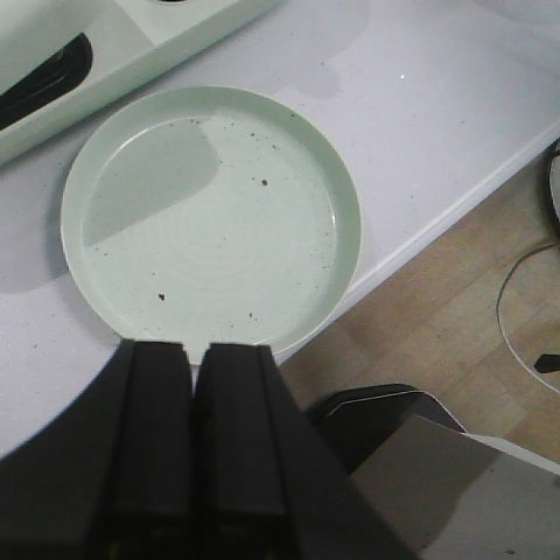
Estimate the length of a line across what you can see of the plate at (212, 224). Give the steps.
Physical size ≈ 18.3 cm
Edges: (63, 242), (357, 205)
Size in pixels = √((357 − 63)² + (242 − 205)²) = 296 px
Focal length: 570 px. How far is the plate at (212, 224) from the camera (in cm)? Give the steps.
Distance = focal length × physical size ÷ size in pixels = 570 × 18.3 ÷ 296 = 35.2 cm
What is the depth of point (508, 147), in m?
0.40
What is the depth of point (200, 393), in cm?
10.5
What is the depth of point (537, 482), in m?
0.60
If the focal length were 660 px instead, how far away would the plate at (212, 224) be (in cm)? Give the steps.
Distance = focal length × physical size ÷ size in pixels = 660 × 18.3 ÷ 296 = 40.8 cm
